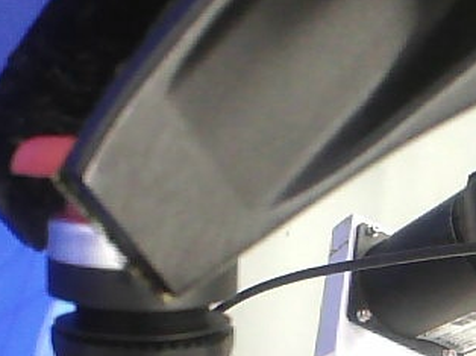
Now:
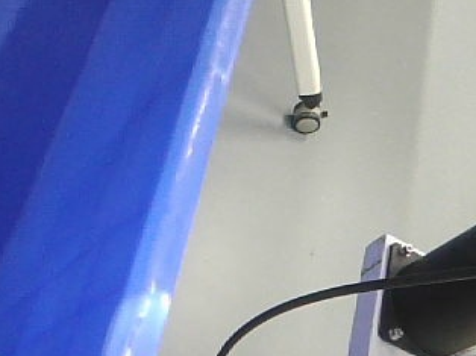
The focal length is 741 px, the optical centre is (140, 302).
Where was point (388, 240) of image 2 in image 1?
[355, 220]
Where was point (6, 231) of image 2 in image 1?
out of view
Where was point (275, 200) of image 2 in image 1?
hidden
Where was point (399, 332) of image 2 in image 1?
[367, 314]
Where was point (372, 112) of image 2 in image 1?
hidden
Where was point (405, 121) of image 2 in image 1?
hidden
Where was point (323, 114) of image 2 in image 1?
hidden
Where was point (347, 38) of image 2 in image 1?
hidden
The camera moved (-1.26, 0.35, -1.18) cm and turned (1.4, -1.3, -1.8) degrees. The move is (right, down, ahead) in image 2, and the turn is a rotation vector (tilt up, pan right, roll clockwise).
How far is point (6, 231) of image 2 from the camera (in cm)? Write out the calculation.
Match in image 1: out of view, so can't triangulate
Estimated depth: about 37.6 cm
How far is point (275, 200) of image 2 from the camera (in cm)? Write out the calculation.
Match in image 1: hidden, so can't triangulate
Estimated depth: about 158.8 cm
